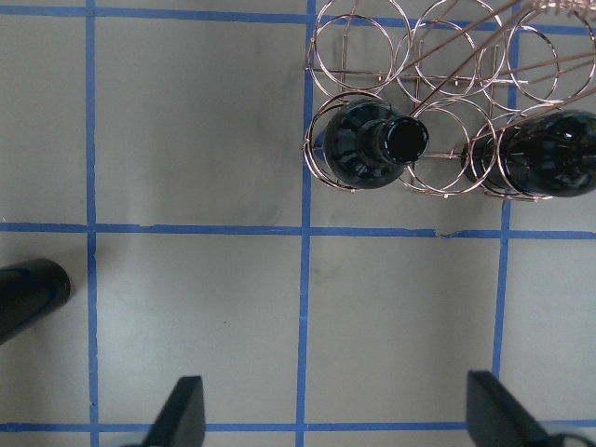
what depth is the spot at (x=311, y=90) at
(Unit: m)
approximately 0.489 meters
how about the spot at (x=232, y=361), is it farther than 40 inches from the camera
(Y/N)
N
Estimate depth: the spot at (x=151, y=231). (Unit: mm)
approximately 494 millimeters
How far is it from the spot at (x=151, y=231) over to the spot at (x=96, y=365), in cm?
approximately 17.2 centimeters
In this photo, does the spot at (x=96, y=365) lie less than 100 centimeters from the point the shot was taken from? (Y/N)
Y
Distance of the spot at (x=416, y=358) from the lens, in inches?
approximately 20.6 inches
